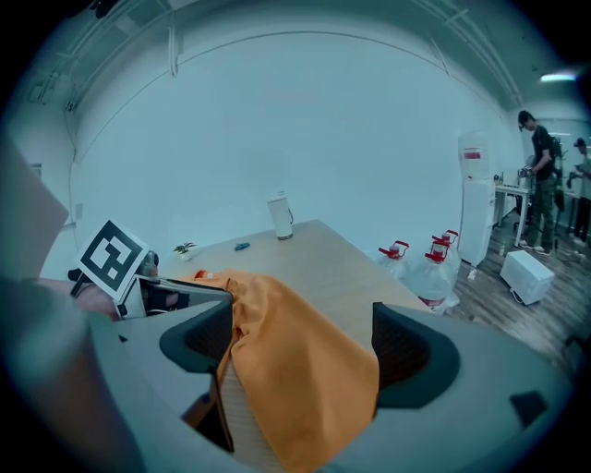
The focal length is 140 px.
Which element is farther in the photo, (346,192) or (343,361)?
(346,192)

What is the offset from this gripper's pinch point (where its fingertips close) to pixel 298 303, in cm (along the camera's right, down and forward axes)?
(1.1, 5.8, 10.9)

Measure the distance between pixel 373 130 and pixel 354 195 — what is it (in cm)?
44.3

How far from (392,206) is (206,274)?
1078 mm

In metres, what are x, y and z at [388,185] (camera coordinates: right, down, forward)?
(0.598, -0.327, 0.783)

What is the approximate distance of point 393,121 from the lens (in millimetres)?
663

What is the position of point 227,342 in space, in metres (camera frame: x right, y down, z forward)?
(-0.043, 0.067, 0.070)

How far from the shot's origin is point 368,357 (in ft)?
0.36

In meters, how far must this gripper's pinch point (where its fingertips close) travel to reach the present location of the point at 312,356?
0.10

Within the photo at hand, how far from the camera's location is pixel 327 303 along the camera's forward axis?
0.711 feet

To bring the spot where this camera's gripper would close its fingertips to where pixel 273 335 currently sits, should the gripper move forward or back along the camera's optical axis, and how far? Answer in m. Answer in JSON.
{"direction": "forward", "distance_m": 0.062}

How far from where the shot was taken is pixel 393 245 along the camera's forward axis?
0.80m

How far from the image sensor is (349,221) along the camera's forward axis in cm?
82.5

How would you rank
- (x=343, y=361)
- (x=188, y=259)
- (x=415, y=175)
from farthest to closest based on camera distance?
(x=415, y=175) → (x=188, y=259) → (x=343, y=361)

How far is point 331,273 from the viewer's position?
0.965ft

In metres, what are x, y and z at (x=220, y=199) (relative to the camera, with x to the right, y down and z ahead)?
(-0.433, -0.208, 0.728)

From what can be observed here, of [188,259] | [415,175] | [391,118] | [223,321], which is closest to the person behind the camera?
[223,321]

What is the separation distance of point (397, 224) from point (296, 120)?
3.042ft

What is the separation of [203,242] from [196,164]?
472mm

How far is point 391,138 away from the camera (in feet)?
2.29

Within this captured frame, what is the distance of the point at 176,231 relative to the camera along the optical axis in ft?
2.47

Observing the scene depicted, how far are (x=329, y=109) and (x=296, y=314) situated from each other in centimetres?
97.2

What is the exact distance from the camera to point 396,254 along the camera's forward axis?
0.72 meters

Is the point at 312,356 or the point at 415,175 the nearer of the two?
the point at 312,356

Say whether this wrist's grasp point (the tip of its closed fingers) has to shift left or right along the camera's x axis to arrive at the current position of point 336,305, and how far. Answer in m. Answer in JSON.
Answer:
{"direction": "right", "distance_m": 0.072}

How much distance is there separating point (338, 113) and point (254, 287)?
959 millimetres
